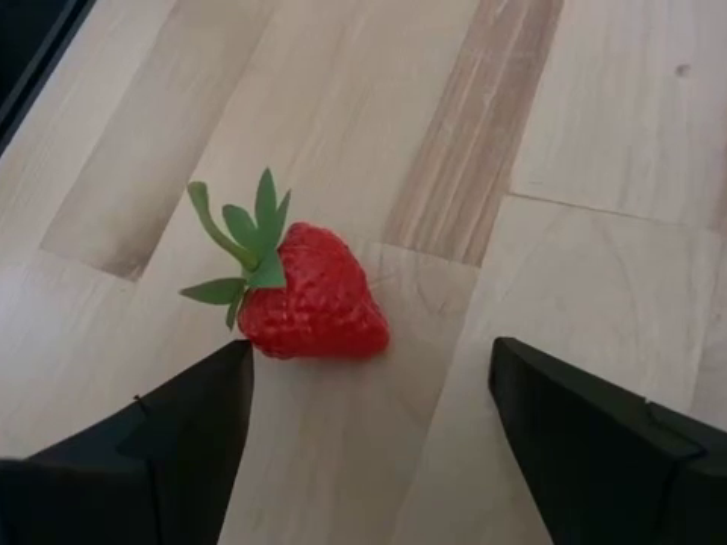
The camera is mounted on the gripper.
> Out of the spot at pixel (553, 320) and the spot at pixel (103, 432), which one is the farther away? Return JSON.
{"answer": "spot at pixel (553, 320)"}
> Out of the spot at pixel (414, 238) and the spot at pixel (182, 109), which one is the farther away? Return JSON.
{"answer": "spot at pixel (182, 109)"}
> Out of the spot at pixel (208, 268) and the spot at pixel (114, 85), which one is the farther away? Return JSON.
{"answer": "spot at pixel (114, 85)"}
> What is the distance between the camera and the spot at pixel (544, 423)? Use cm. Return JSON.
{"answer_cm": 8.6}
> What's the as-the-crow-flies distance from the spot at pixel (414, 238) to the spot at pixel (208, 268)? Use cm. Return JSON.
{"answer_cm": 6.1}
